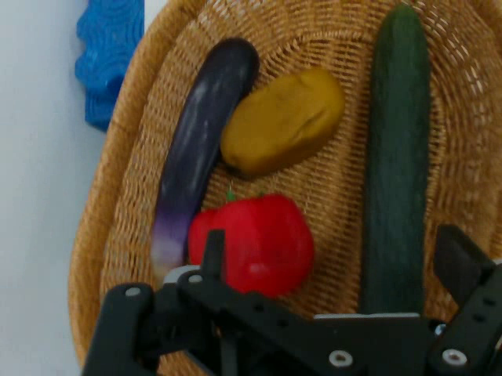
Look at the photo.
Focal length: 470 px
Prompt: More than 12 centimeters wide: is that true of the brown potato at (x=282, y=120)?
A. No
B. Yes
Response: A

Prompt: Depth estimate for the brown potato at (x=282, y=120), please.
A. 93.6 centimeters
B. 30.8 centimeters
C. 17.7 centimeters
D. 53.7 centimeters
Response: B

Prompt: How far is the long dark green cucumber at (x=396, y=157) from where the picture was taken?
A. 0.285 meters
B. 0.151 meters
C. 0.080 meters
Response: A

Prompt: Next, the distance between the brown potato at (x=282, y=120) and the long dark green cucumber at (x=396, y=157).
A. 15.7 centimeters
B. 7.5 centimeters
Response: B

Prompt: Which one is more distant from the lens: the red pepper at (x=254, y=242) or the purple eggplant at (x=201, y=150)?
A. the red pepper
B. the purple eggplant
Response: B

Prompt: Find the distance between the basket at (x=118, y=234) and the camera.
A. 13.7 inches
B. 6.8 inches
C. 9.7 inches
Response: A

